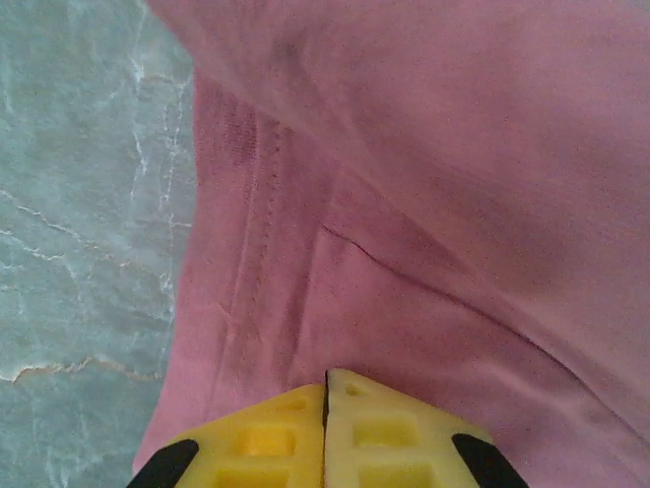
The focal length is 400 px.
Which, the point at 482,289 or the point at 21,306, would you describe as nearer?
the point at 482,289

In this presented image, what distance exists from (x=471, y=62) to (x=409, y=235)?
3.8 cm

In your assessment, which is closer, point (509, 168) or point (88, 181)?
point (509, 168)

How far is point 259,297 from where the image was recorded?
0.100m

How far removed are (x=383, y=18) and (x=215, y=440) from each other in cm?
8.8

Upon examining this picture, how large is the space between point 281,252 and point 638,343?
7.9 cm

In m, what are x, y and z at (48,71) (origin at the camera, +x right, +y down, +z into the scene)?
(-0.069, -0.044, 0.101)

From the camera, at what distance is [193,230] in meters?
0.101

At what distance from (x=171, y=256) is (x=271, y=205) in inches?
1.24

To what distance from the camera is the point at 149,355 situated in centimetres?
11.3

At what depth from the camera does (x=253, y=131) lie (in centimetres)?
9.2

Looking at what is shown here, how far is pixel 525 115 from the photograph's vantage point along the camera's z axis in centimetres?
8.0

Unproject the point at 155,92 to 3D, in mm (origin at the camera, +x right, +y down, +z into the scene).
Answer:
(-39, -37, 95)

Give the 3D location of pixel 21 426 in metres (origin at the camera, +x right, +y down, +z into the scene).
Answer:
(-0.100, 0.061, 0.132)

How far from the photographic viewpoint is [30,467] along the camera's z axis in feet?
0.446

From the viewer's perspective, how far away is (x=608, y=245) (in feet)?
0.274

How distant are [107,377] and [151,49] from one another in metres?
0.093

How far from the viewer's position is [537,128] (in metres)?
0.081

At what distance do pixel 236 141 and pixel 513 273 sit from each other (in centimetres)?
7.0

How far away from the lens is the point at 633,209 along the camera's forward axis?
7.9 cm
